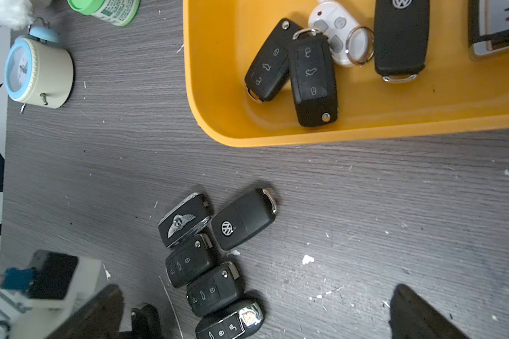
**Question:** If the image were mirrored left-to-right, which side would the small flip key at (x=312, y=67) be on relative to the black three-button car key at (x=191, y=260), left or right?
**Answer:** left

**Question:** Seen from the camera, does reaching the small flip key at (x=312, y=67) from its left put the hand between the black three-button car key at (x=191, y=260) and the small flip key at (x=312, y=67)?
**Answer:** yes

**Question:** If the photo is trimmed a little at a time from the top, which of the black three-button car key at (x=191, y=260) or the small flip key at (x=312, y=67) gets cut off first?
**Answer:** the small flip key

